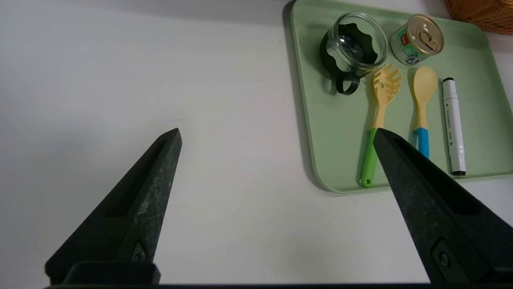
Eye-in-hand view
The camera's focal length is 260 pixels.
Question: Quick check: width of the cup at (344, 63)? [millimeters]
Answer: About 87 millimeters, judging by the image.

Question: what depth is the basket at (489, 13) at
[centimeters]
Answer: 40.9 centimeters from the camera.

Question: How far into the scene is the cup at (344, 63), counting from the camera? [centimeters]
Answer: Around 30.6 centimeters.

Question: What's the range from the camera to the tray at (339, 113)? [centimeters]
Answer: Depth: 33.2 centimeters.

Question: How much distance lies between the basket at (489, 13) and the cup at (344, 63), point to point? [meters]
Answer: I'd say 0.306 meters.

